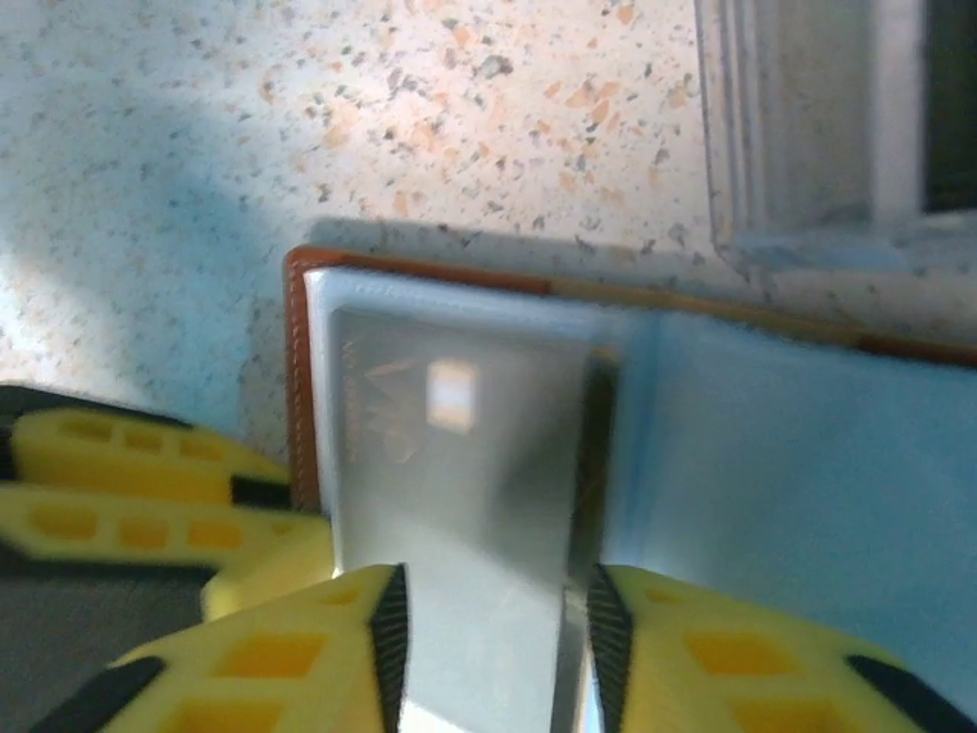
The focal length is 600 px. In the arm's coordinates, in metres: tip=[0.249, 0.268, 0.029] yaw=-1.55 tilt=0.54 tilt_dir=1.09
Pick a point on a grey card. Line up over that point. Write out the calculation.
Grey card: pixel (457, 460)
Spot straight below the gripper: (533, 556)
Gap right in the picture ≈ -0.016 m
Gap up in the picture ≈ 0.015 m
Picture right, in the arm's axes = (cos(yaw), sin(yaw)) = (cos(-1.55), sin(-1.55)) = (0.021, -1.000)
Picture up, in the arm's axes = (-sin(yaw), cos(yaw)) = (1.000, 0.021)
Move = gap right · picture right + gap up · picture up = -0.016 · (0.021, -1.000) + 0.015 · (1.000, 0.021) = (0.015, 0.016) m
Goal = tip + move = (0.249, 0.268) + (0.015, 0.016) = (0.264, 0.284) m
Distance to move = √(0.015² + 0.016²) = 0.022 m
Already lined up (within 0.02 m)? 0.022 ≥ 0.02, so no
